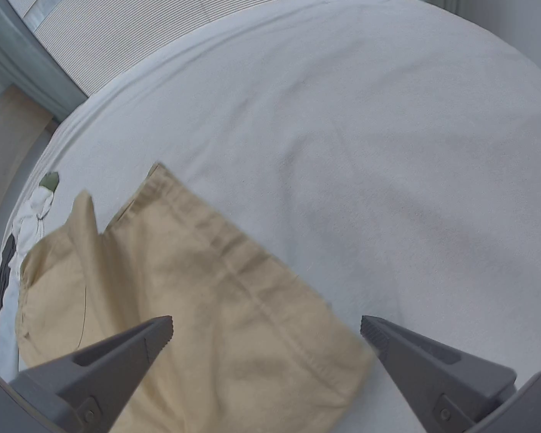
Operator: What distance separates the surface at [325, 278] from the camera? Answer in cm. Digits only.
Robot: 11.6
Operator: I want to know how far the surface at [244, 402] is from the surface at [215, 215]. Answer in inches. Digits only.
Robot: 5.2
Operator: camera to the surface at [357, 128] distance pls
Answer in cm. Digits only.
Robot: 15.8
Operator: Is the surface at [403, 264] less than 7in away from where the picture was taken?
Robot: yep
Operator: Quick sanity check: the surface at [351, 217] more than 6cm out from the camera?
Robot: yep
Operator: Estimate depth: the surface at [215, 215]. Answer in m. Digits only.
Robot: 0.157
